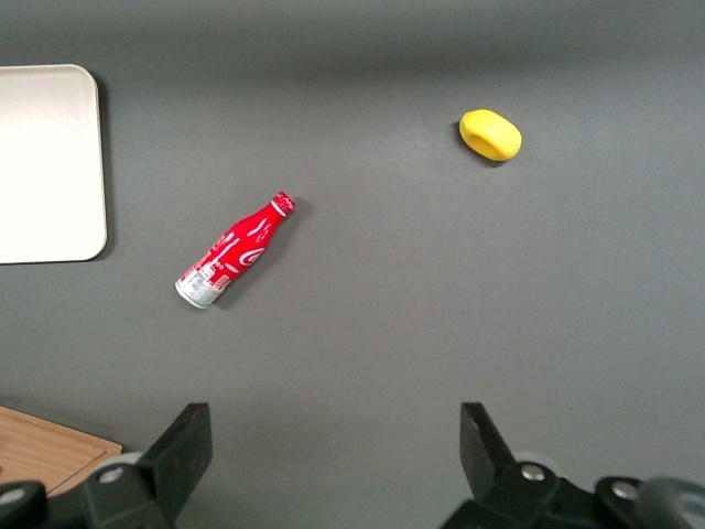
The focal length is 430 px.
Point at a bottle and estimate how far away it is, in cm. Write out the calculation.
Position in the image: (243, 243)
Opposite edges: (186, 300), (289, 197)
Span in the image = sqrt((289 - 186)**2 + (300 - 197)**2) = 146 px
True span ~ 19.4 cm
Depth = focal length * true span / span in the image = 430 * 19.4 / 146 = 57.1 cm
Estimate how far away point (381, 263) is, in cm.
59.6
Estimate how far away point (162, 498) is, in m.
0.107
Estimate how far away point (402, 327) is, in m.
0.598
